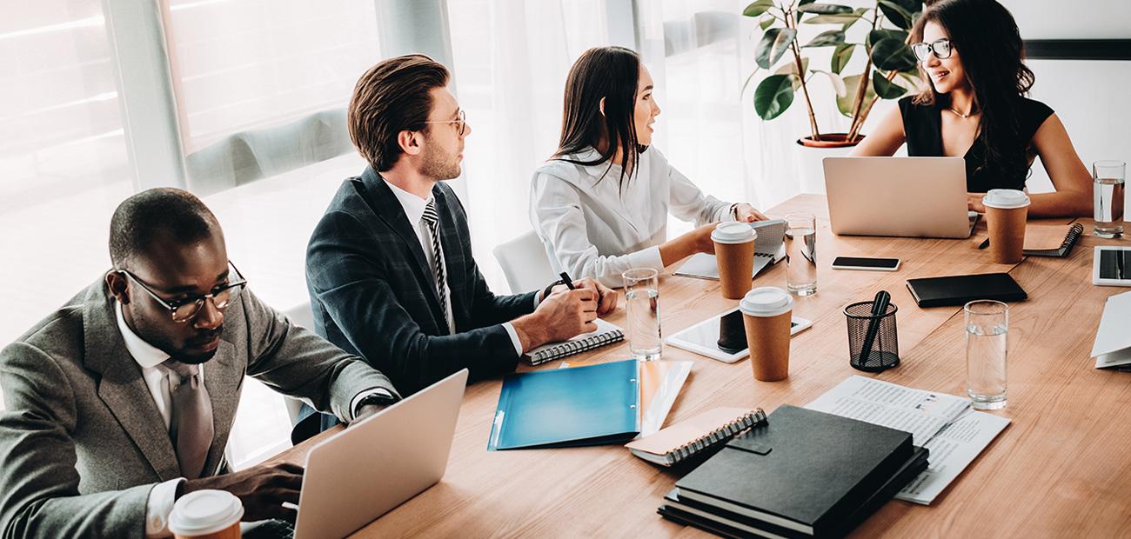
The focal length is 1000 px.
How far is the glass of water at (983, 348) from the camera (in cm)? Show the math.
Endpoints: (986, 299), (986, 410)
True size ≈ 17.9 cm
Size in the image = 410 - 299 = 111 px
Depth = focal length · true size / size in the image = 1000 · 17.9 / 111 = 161.3 cm
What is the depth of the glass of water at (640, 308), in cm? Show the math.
Endpoints: (639, 268), (646, 360)
True size ≈ 17.8 cm
Size in the image = √((646 - 639)² + (360 - 268)²) = 92 px
Depth = focal length · true size / size in the image = 1000 · 17.8 / 92 = 193.5 cm
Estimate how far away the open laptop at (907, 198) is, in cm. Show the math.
Endpoints: (826, 197), (969, 197)
True size ≈ 36.2 cm
Size in the image = 969 - 826 = 143 px
Depth = focal length · true size / size in the image = 1000 · 36.2 / 143 = 253.1 cm
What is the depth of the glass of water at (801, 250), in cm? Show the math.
Endpoints: (800, 214), (801, 296)
True size ≈ 18.2 cm
Size in the image = √((801 - 800)² + (296 - 214)²) = 82 px
Depth = focal length · true size / size in the image = 1000 · 18.2 / 82 = 222.0 cm
